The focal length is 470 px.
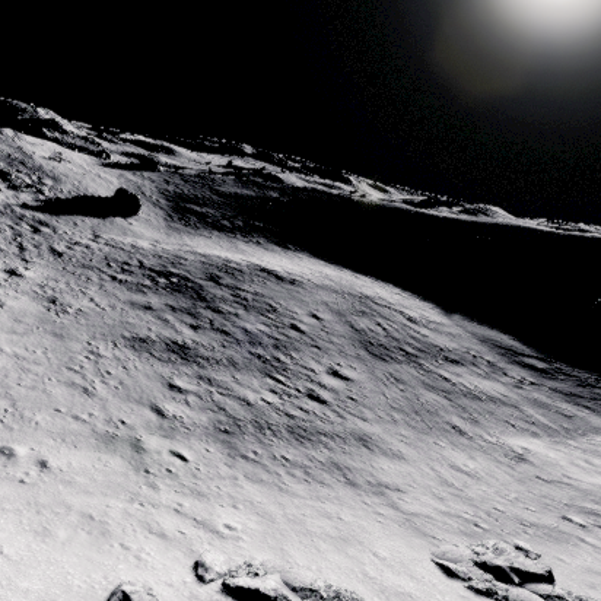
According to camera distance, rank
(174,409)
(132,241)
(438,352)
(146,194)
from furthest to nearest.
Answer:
1. (146,194)
2. (132,241)
3. (438,352)
4. (174,409)

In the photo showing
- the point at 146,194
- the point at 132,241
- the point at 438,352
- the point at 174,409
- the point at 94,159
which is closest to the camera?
the point at 174,409

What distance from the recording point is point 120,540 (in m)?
10.7

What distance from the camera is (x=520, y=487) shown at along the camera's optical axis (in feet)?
58.7

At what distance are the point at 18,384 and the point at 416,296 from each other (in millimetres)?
35153

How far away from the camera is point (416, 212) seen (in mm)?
76377

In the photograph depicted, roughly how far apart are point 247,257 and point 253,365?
23.4m

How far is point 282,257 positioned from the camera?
49.7 metres

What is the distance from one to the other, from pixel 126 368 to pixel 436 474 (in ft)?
43.2

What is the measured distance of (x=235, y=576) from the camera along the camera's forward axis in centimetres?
1025

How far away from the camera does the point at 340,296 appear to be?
37.6 metres

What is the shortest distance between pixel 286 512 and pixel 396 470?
221 inches

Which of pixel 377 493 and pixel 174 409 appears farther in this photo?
pixel 174 409

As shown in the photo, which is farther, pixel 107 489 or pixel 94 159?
pixel 94 159

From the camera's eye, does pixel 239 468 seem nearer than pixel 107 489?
No

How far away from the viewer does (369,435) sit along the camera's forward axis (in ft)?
64.6

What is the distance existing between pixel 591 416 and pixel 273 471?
1971 centimetres

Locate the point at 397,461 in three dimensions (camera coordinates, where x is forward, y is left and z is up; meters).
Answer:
(18.17, -3.71, -6.00)

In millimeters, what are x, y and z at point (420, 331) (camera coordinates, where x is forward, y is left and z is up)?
(34198, -8877, -2183)

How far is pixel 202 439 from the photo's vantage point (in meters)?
16.7

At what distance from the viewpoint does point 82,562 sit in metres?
9.72

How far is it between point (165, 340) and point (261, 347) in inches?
196

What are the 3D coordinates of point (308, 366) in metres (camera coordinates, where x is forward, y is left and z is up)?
(24.71, -0.48, -3.35)
